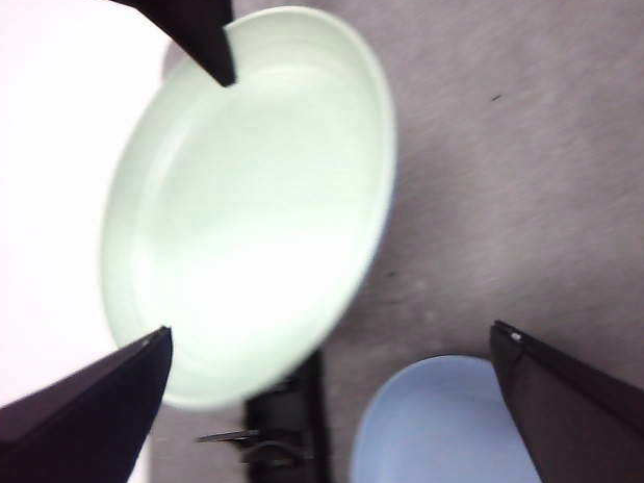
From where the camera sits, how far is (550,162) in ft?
1.039

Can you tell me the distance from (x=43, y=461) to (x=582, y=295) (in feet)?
0.962

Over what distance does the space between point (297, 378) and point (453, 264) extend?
191mm

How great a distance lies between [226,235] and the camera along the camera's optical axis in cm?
27.8

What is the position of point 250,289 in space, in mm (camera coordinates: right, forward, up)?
(-39, 259, -27)

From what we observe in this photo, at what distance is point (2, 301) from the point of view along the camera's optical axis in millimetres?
672

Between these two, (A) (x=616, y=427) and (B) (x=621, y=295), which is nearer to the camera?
(A) (x=616, y=427)

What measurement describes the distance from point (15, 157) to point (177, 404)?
2.241 ft

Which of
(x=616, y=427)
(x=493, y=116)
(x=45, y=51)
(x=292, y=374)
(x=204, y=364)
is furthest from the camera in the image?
(x=45, y=51)

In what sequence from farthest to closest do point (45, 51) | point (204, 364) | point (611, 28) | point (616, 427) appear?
point (45, 51) > point (611, 28) > point (204, 364) > point (616, 427)

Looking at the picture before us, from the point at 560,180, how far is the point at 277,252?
0.195 metres

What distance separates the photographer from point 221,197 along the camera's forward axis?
287mm

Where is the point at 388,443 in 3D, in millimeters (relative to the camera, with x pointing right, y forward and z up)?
(51, 365, -157)

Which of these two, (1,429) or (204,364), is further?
(204,364)

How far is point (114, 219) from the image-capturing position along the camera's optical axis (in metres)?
0.302

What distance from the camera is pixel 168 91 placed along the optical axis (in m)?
0.304

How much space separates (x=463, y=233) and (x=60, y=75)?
2.557 ft

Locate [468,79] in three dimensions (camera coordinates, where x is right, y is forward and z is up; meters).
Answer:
(0.119, 0.381, 0.131)

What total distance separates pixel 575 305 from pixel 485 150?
132mm

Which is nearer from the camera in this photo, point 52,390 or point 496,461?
point 52,390

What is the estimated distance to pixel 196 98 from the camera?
0.303 meters

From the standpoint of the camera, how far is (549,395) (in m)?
0.097

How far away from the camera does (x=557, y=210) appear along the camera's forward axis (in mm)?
308
